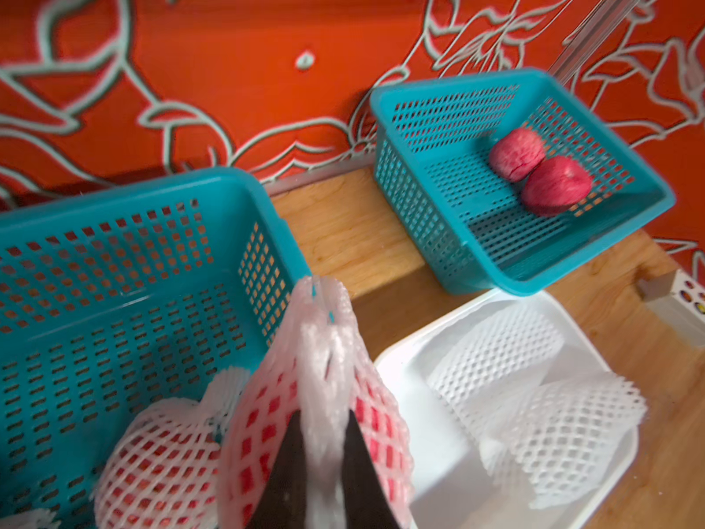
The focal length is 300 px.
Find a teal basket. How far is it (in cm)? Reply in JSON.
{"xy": [413, 109], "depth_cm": 38.8}
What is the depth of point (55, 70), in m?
0.203
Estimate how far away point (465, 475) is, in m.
0.272
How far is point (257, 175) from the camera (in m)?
0.386
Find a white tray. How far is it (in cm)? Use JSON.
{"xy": [457, 494], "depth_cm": 26.4}
